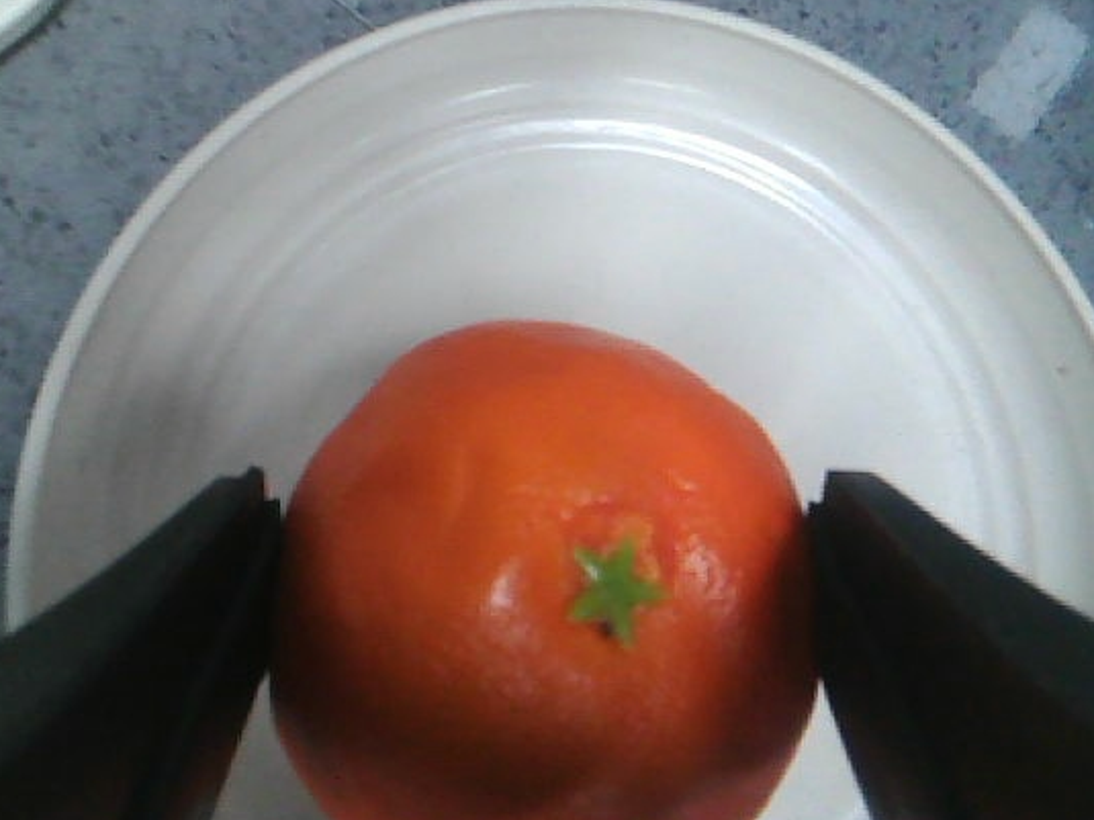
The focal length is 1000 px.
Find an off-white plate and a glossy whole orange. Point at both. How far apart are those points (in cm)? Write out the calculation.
Off-white plate: at (667, 174), depth ≈ 21.9 cm
Glossy whole orange: at (544, 624), depth ≈ 9.3 cm
Gap across the image ≈ 6.5 cm
Depth gap = 21.9 − 9.3 = 12.6 cm
Total distance = √(gap across the image² + depth gap²) = √(6.5² + 12.6²) = 14.2 cm
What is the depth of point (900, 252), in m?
0.216
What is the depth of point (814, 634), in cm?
11.2
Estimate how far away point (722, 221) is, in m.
0.221
